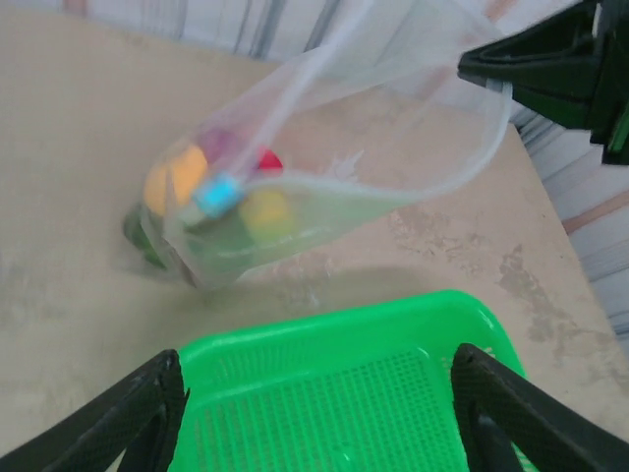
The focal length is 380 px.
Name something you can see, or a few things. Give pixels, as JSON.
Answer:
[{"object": "zipper", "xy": [295, 88]}, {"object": "food", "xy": [246, 211]}]

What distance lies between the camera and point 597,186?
29.81 inches

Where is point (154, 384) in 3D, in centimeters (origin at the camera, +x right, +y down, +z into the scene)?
(-3.1, 3.0, 7.7)

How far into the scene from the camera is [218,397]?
1.186 ft

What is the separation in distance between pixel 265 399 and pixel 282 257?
0.158m

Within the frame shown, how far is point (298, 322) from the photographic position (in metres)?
0.333

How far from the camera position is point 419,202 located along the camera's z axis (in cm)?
61.2

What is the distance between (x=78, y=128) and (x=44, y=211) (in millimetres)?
113

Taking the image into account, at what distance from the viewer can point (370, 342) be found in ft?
1.427

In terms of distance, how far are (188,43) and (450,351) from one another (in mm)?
561

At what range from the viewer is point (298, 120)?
1.908 feet

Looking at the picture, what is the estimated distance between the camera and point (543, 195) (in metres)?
0.772

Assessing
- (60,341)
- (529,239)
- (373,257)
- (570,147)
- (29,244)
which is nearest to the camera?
(60,341)

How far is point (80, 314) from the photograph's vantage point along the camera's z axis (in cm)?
35.1

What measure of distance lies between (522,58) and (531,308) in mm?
497

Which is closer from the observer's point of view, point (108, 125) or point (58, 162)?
point (58, 162)

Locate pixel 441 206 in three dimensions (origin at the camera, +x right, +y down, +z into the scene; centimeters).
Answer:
(21.5, -4.4, 62.9)

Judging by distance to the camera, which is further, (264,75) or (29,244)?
(264,75)
